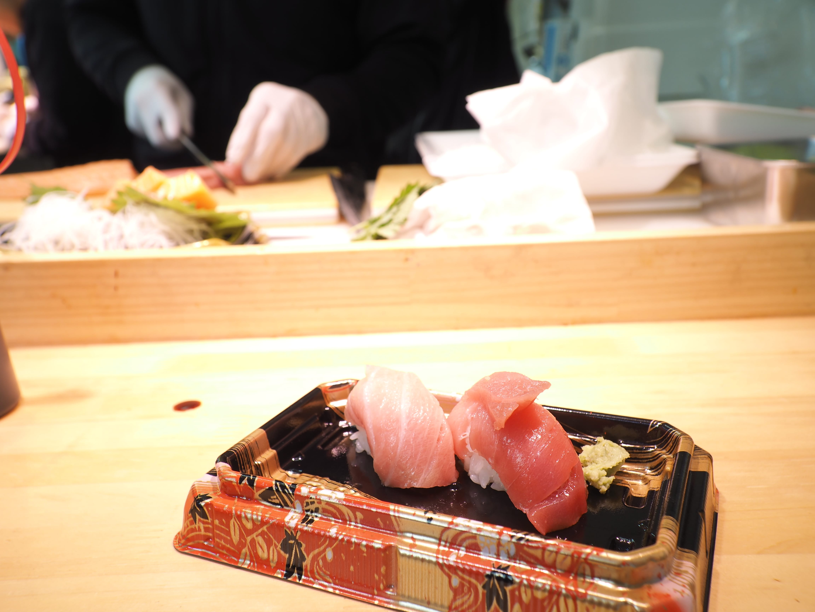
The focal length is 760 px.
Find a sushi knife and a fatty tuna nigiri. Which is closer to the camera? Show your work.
Sushi knife: at (205, 161), depth ≈ 75.6 cm
Fatty tuna nigiri: at (519, 449), depth ≈ 32.0 cm
Depths: 32.0 < 75.6
Closer: fatty tuna nigiri
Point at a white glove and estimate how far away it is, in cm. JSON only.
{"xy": [276, 131], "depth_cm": 75.1}
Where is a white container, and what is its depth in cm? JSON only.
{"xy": [592, 181], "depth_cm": 58.3}
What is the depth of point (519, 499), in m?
0.316
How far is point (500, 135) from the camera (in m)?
0.583
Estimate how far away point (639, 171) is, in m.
0.584
